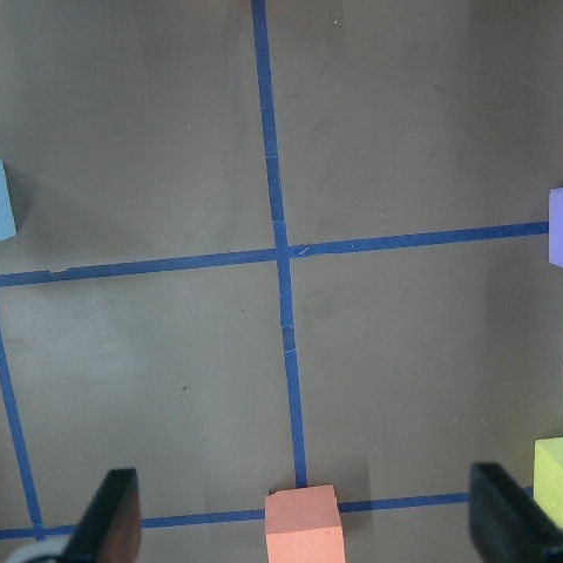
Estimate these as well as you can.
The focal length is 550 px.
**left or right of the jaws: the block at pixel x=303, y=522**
right

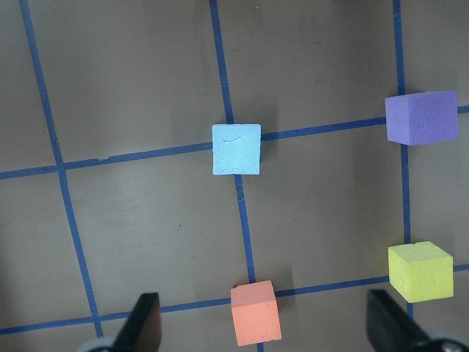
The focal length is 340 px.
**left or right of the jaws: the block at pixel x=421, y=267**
right

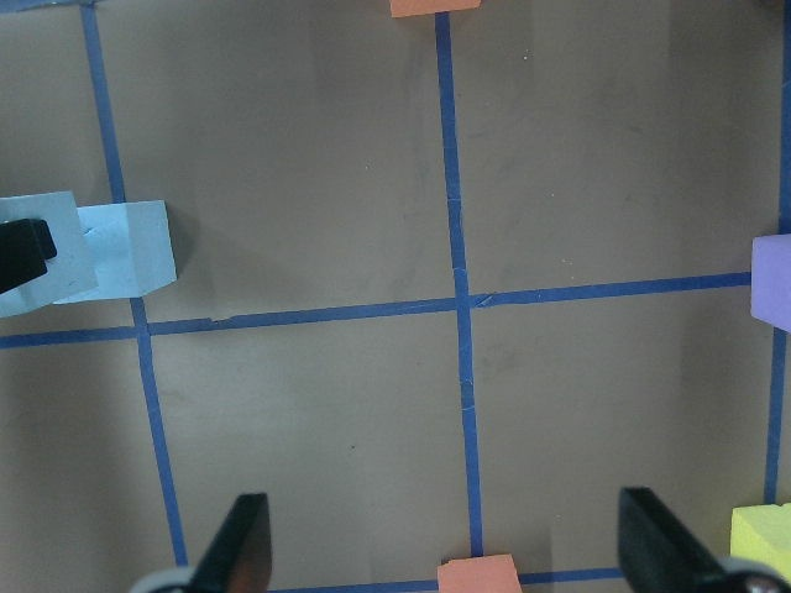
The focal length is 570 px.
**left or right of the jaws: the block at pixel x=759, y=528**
right

